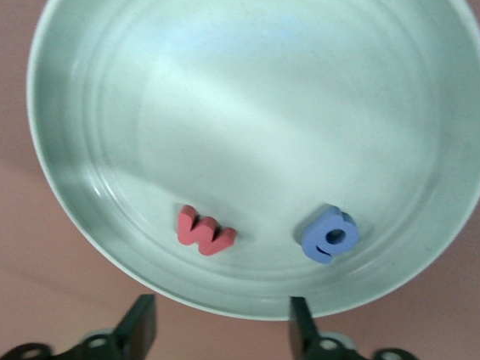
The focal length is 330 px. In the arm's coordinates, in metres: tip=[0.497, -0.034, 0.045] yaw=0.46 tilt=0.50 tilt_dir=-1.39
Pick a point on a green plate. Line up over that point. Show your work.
Green plate: pixel (249, 91)
Where the gripper would land: (237, 253)
Gap right in the picture ≈ 0.008 m
Gap up in the picture ≈ 0.100 m
Picture right, in the arm's axes = (cos(yaw), sin(yaw)) = (cos(0.46), sin(0.46)) = (0.896, 0.444)
Picture up, in the arm's axes = (-sin(yaw), cos(yaw)) = (-0.444, 0.896)
Move = gap right × picture right + gap up × picture up = 0.008 × (0.896, 0.444) + 0.100 × (-0.444, 0.896) = (-0.037, 0.093) m
Target = tip + move = (0.497, -0.034) + (-0.037, 0.093) = (0.460, 0.059) m
Length of the move = √((-0.037)² + 0.093²) = 0.100 m
Lined up before moving (within 0.02 m)? 0.100 ≥ 0.02, so no
